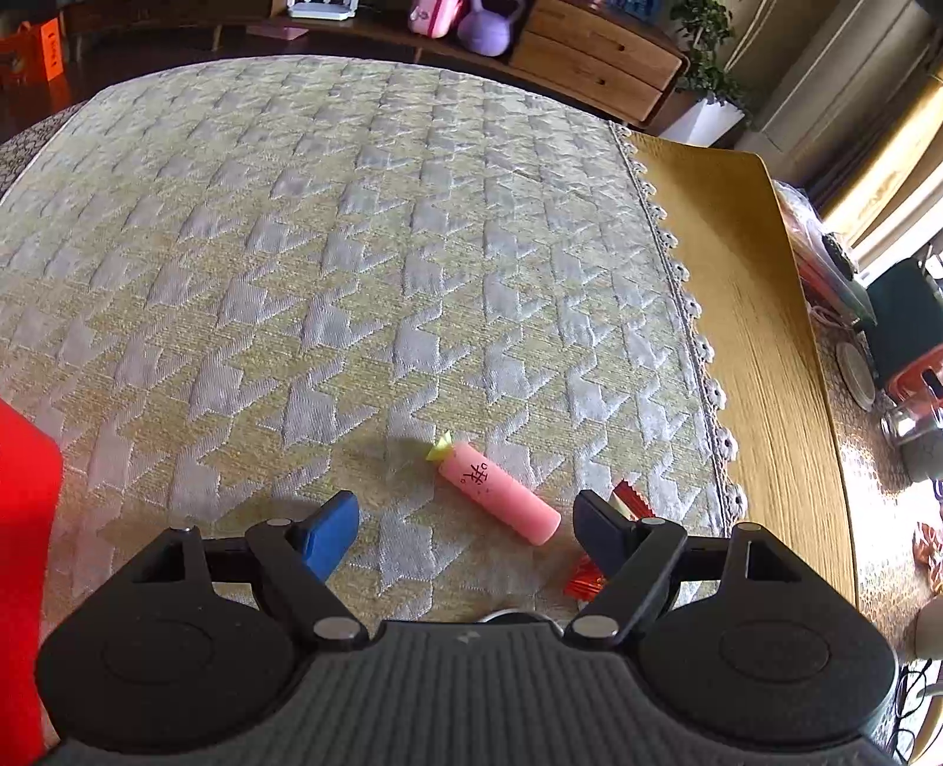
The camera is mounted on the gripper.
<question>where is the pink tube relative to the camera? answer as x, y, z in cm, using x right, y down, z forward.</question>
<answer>(1.0, 3.7, 17.0)</answer>
